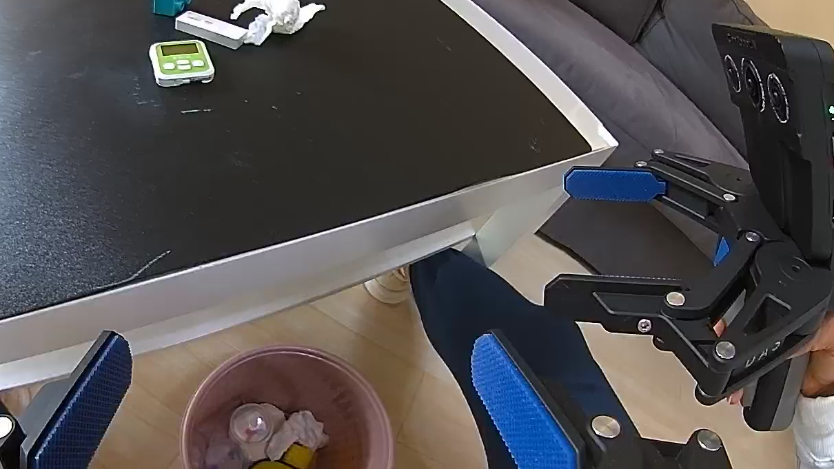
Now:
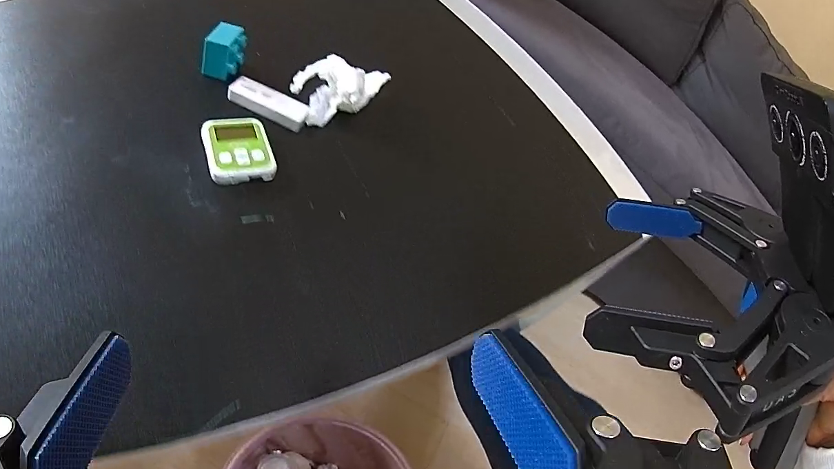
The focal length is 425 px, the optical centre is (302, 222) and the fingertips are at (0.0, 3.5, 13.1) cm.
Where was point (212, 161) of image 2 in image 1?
[157, 69]
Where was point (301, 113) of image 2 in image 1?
[239, 34]
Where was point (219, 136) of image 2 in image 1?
[165, 51]
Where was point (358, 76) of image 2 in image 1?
[291, 3]
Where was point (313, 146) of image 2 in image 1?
[251, 59]
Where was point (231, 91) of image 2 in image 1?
[178, 21]
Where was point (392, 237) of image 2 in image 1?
[322, 125]
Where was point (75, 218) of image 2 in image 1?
[36, 120]
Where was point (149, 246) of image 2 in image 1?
[99, 135]
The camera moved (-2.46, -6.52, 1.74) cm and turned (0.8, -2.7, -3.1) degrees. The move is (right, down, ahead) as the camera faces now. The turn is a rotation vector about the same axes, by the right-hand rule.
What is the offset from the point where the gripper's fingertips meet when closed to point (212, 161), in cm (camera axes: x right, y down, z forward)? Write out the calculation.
Match in image 1: (157, 69)
Lens distortion: too large to triangulate
Depth by eye ≈ 24.1 cm
Right of the camera = (x - centre x) · depth / focal length = (212 - 302) · 24.1 / 425 = -5.1 cm
Down from the camera = (y - centre y) · depth / focal length = (161 - 222) · 24.1 / 425 = -3.5 cm
Offset = (right, down, depth) - fingertips = (-5.1, -3.5, 24.1) - (0.0, 3.5, 13.1) = (-5.1, -7.0, 11.0) cm
Would closing now pinch that exact spot? no
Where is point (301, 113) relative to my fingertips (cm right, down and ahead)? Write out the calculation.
Match in image 1: (239, 34)
Lens distortion: too large to triangulate
Depth by eye ≈ 28.0 cm
Right of the camera = (x - centre x) · depth / focal length = (301 - 302) · 28.0 / 425 = -0.1 cm
Down from the camera = (y - centre y) · depth / focal length = (113 - 222) · 28.0 / 425 = -7.2 cm
Offset = (right, down, depth) - fingertips = (-0.1, -7.2, 28.0) - (0.0, 3.5, 13.1) = (-0.1, -10.7, 14.9) cm
Would closing now pinch that exact spot? no
